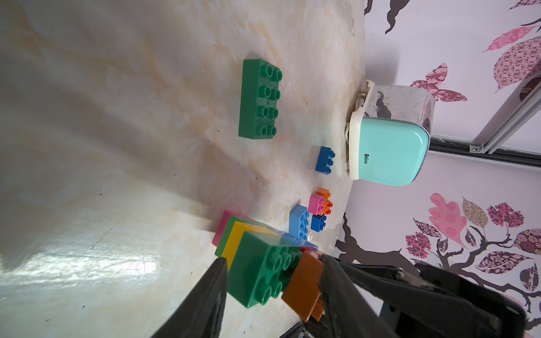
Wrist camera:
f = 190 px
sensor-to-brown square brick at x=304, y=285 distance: 11.6 cm.
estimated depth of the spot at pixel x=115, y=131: 9.8 cm.
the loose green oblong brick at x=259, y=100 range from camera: 16.2 cm.
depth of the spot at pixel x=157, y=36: 10.5 cm.
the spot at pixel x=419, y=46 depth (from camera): 52.7 cm.
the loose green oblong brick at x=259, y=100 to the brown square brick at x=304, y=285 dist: 13.3 cm.
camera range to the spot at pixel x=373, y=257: 74.5 cm.
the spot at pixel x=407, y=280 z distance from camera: 13.6 cm.
